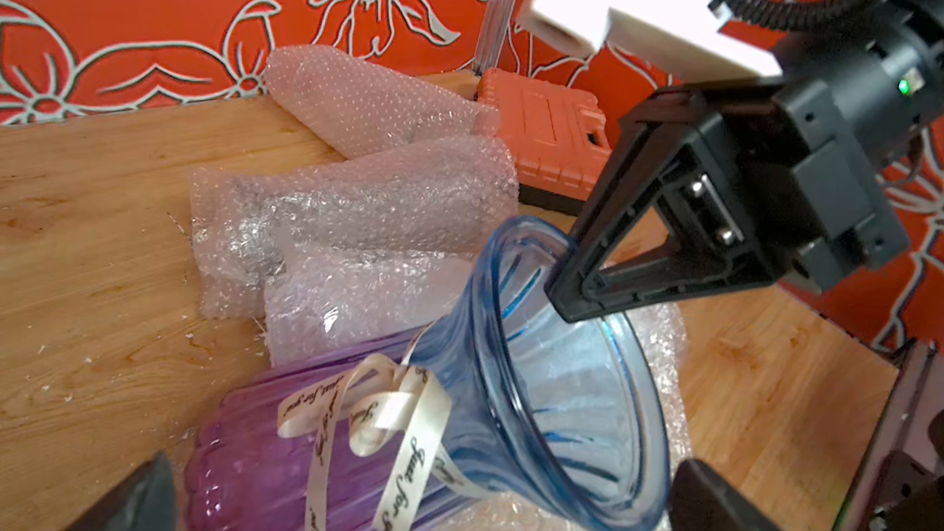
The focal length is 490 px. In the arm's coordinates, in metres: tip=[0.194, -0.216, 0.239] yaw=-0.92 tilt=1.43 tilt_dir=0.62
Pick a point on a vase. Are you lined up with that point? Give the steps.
Vase: at (541, 452)
Where the gripper would land, going straight down: below the image
Offset right in the image ≈ 0.039 m
Offset up in the image ≈ 0.027 m
Image right, in the arm's axes = (cos(yaw), sin(yaw)) = (cos(-0.92), sin(-0.92)) = (0.606, -0.796)
Image up, in the arm's axes = (-sin(yaw), cos(yaw)) = (0.796, 0.606)
Move = offset right × image right + offset up × image up = 0.039 × (0.606, -0.796) + 0.027 × (0.796, 0.606) = (0.045, -0.015) m
Goal = tip + move = (0.194, -0.216) + (0.045, -0.015) = (0.239, -0.231) m
Length of the move = √(0.045² + (-0.015)²) = 0.047 m
Lined up (within 0.02 m)? 0.047 ≥ 0.02, so no
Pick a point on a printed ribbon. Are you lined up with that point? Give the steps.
Printed ribbon: at (390, 398)
Where the gripper would land, going straight down: below the image
Offset right in the image ≈ -0.003 m
Offset up in the image ≈ 0.044 m
Image right, in the arm's axes = (cos(yaw), sin(yaw)) = (cos(-0.92), sin(-0.92)) = (0.606, -0.796)
Image up, in the arm's axes = (-sin(yaw), cos(yaw)) = (0.796, 0.606)
Move = offset right × image right + offset up × image up = -0.003 × (0.606, -0.796) + 0.044 × (0.796, 0.606) = (0.033, 0.029) m
Goal = tip + move = (0.194, -0.216) + (0.033, 0.029) = (0.227, -0.187) m
Length of the move = √(0.033² + 0.029²) = 0.044 m
Lined up (within 0.02 m)? 0.044 ≥ 0.02, so no
